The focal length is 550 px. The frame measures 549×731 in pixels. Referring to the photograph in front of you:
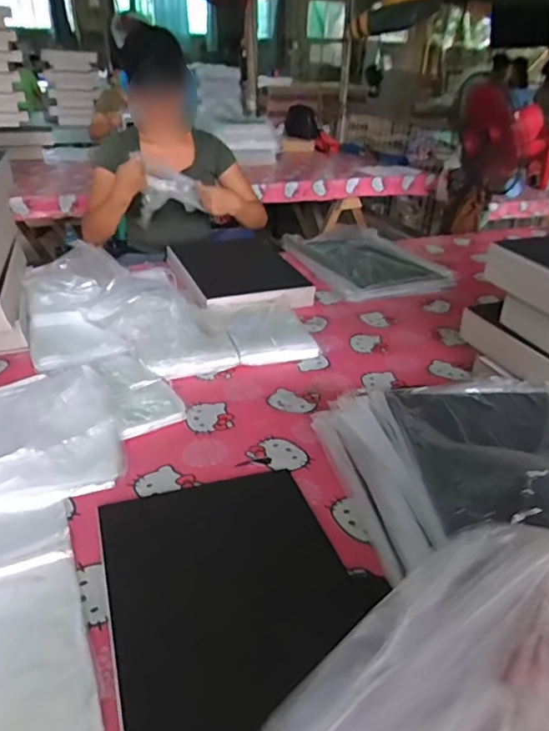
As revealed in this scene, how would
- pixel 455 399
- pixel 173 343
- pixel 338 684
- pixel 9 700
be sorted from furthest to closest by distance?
pixel 173 343 → pixel 455 399 → pixel 9 700 → pixel 338 684

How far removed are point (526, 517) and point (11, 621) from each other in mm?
527

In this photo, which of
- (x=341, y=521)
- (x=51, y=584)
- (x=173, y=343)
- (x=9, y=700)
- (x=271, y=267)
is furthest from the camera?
(x=271, y=267)

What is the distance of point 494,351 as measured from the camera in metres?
0.956

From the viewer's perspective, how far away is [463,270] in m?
1.459

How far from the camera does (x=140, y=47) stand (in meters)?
1.477

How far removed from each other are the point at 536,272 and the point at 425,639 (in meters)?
0.727

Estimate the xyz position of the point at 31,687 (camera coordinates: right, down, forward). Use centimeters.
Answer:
(-21.9, 29.0, 49.5)

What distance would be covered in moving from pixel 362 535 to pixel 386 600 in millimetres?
387

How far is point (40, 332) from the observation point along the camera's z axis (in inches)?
43.63

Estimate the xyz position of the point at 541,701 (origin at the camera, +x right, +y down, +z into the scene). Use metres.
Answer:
(0.130, 0.164, 0.267)

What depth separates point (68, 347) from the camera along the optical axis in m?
1.082

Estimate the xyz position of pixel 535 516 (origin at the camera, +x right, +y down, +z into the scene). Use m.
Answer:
(0.264, 0.153, 0.555)

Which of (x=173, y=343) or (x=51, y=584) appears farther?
(x=173, y=343)

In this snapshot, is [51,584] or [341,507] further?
[341,507]

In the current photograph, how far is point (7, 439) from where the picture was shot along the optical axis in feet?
2.554

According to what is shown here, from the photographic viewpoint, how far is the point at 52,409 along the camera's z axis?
0.824m

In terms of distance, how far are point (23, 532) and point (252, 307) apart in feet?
2.188

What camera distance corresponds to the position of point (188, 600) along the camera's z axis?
58.5cm

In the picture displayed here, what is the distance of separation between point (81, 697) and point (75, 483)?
28.3cm

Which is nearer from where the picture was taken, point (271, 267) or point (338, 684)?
point (338, 684)

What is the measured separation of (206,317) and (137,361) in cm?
19.1

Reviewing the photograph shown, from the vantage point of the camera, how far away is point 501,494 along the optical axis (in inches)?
22.58
